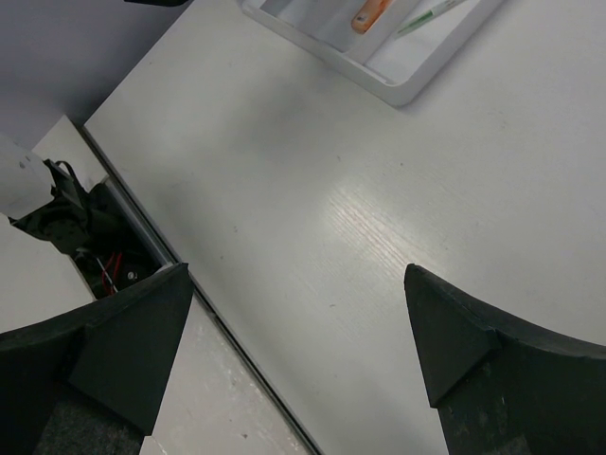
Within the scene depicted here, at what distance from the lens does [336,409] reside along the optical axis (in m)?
0.378

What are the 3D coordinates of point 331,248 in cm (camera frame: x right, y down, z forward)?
(2.4, 2.7, 42.8)

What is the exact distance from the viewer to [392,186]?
1.391 ft

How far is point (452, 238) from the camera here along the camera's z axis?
38.5cm

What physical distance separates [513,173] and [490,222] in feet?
0.187

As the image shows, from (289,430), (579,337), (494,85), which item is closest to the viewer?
(579,337)

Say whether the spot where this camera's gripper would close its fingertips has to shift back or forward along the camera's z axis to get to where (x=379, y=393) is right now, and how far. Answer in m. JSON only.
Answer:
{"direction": "forward", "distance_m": 0.219}

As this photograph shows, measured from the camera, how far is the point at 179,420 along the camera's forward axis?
0.430 meters

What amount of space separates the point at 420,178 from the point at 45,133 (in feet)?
2.180

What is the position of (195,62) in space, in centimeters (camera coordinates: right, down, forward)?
(-18.7, -26.3, 59.7)

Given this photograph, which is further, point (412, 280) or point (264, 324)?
point (264, 324)

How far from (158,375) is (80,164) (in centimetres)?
61.8

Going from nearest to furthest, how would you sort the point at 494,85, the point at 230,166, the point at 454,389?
1. the point at 454,389
2. the point at 494,85
3. the point at 230,166

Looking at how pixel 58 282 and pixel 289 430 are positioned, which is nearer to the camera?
pixel 289 430

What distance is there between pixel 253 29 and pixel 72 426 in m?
0.604

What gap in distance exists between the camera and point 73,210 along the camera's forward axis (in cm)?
43.7

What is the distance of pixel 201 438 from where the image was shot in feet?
1.359

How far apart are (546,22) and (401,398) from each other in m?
0.439

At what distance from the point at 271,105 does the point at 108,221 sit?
276 mm

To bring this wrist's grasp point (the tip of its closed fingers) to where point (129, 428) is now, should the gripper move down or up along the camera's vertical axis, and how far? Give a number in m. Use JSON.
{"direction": "down", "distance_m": 0.036}

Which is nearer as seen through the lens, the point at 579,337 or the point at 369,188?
the point at 579,337

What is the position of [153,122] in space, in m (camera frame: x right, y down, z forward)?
(-0.252, -0.164, 0.593)

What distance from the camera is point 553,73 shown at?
0.396 m

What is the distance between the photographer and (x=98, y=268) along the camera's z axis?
53.6cm

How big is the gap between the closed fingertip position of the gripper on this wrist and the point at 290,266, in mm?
293

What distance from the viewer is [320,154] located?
0.468m

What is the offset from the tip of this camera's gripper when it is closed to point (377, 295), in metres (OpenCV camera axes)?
(0.076, 0.056, 0.247)
